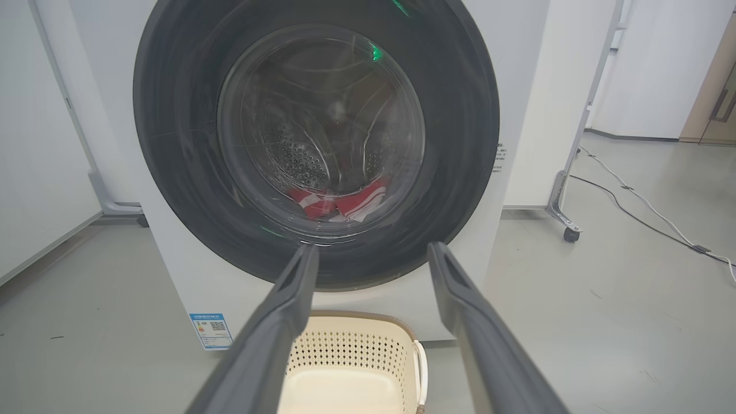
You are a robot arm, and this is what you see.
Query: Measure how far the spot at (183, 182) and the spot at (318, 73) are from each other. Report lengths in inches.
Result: 8.8 inches
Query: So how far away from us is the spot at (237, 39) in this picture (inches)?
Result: 12.1 inches
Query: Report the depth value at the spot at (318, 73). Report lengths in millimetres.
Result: 363 millimetres
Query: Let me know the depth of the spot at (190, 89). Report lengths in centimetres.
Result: 31.7 centimetres
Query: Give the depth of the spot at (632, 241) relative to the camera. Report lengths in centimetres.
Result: 106.6 centimetres
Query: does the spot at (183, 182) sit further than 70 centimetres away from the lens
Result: no
